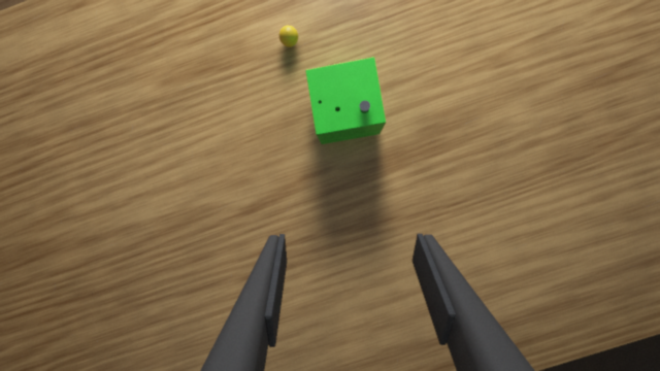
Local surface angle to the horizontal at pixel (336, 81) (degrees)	0
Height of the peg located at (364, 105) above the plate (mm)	11
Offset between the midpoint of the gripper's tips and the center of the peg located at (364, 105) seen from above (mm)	122
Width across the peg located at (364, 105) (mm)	12
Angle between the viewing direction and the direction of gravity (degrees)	4
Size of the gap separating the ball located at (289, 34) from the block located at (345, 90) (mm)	64
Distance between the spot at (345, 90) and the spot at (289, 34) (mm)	128
